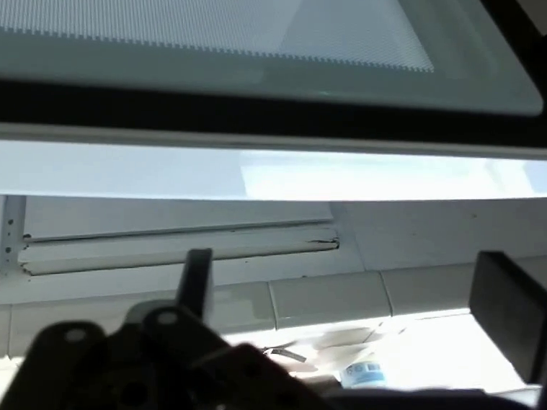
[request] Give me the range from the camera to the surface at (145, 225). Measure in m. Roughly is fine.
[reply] Roughly 0.69 m
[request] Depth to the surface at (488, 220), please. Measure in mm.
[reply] Roughly 815 mm
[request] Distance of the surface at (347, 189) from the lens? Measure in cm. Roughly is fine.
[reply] Roughly 23 cm
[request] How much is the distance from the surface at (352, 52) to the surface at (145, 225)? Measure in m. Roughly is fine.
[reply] Roughly 0.48 m
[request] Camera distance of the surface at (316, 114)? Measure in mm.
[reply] Roughly 213 mm
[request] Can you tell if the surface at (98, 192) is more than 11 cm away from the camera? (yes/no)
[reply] Yes
